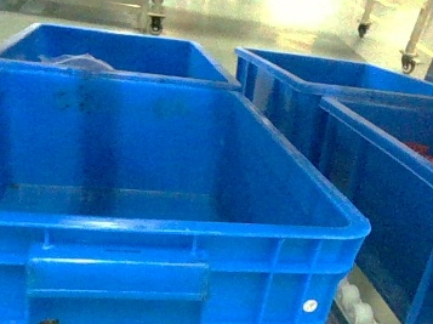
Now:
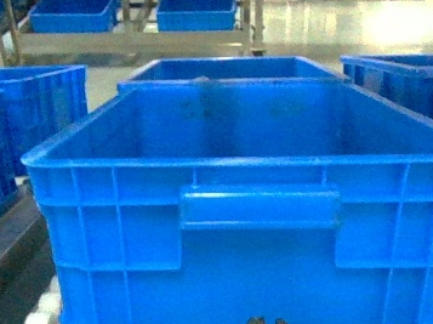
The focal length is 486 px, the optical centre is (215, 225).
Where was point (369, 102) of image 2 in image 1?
[254, 124]
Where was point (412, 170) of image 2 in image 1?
[286, 244]
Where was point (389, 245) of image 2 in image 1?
[257, 311]
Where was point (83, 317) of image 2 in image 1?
out of view
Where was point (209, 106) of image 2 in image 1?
[87, 98]
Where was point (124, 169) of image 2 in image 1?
out of view
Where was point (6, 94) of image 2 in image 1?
out of view
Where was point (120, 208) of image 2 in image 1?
out of view
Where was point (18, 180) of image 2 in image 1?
out of view
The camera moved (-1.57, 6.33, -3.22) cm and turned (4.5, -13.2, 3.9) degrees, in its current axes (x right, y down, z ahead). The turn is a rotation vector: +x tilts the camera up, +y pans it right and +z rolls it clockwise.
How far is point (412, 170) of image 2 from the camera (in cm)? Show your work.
Match in image 1: (286, 244)
Lens distortion: small
Without the rotation = (286, 244) rotated by (-4.5, 13.2, -3.9) degrees = (410, 276)
Parallax in y = 276 - 170 = 106 px
Pixels from centre = 276 - 225 = 51 px
Depth = (focal length * move down - pixels from centre * move ahead) / parallax = (486 * 6.33 - 51 * (-3.22)) / 106 = (3076.38 - (-164.22)) / 106 = 3240.6 / 106 = 30.6 cm
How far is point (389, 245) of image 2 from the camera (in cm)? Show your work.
Match in image 1: (257, 311)
Lens distortion: small
Without the rotation = (257, 311) rotated by (-4.5, 13.2, -3.9) degrees = (384, 349)
Parallax in y = 349 - 245 = 104 px
Pixels from centre = 349 - 225 = 124 px
Depth = (focal length * move down - pixels from centre * move ahead) / parallax = (486 * 6.33 - 124 * (-3.22)) / 104 = (3076.38 - (-399.28)) / 104 = 3475.66 / 104 = 33.4 cm
